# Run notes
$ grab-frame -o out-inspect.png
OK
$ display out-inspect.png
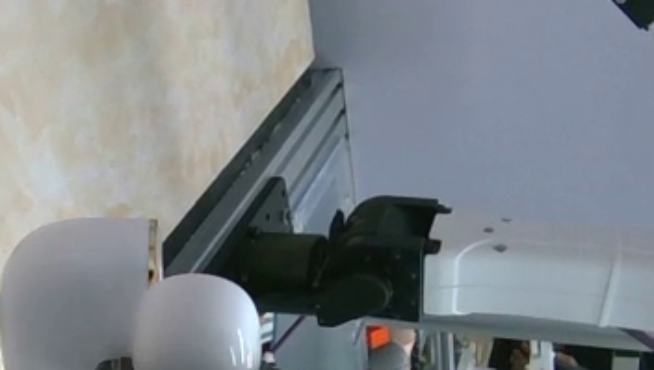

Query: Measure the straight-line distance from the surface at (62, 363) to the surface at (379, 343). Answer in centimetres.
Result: Roughly 90.9 centimetres.
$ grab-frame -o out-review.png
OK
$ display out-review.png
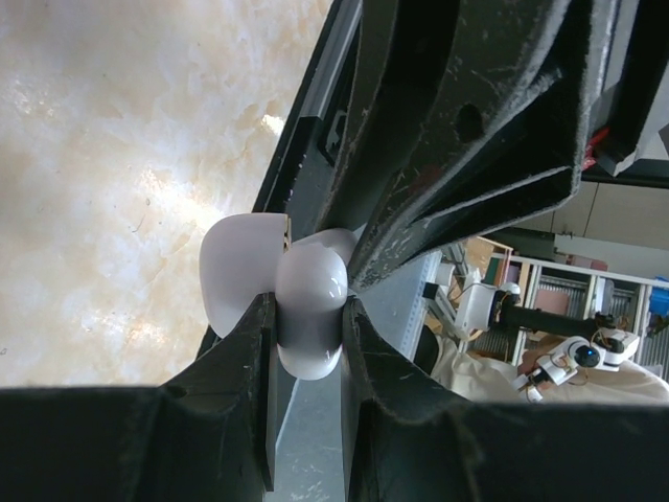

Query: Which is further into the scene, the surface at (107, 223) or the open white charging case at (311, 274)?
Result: The farther one is the surface at (107, 223).
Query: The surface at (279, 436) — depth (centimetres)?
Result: 44.1 centimetres.
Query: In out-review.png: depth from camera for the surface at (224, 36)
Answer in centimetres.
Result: Close to 28.3 centimetres.
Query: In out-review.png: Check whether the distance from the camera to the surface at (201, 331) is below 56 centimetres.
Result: Yes.
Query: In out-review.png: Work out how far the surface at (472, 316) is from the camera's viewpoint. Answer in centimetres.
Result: The camera is 107.0 centimetres from the surface at (472, 316).
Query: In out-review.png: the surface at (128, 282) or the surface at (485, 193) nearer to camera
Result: The surface at (485, 193), I think.
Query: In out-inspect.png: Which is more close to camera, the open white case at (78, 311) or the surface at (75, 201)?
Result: The open white case at (78, 311), it seems.
